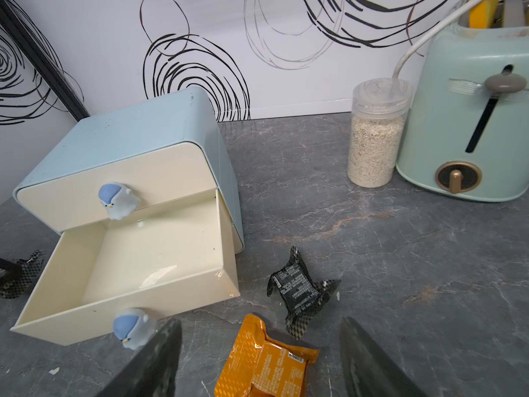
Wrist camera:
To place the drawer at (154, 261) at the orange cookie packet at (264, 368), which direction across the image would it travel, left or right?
Right.
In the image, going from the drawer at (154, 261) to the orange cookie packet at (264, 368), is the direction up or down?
Down.
